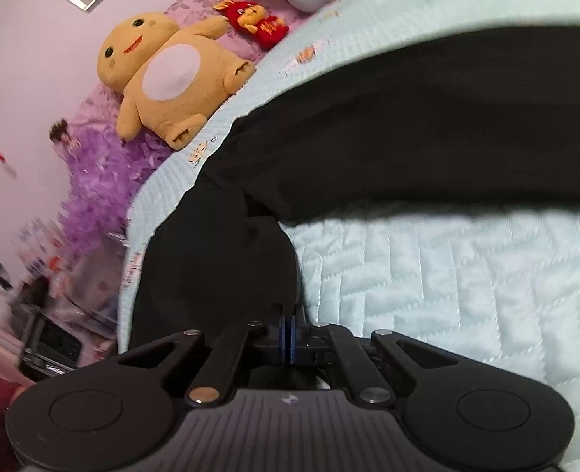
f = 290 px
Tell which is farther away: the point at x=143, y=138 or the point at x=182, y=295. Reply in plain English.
Looks like the point at x=143, y=138.
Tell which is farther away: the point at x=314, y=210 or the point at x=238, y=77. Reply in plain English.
Looks like the point at x=238, y=77.
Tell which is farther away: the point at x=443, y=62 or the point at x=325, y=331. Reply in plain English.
Looks like the point at x=443, y=62.
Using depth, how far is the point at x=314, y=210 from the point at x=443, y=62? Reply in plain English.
It comes to 157 mm.
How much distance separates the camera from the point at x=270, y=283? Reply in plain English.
The point at x=270, y=283 sits about 162 mm away.
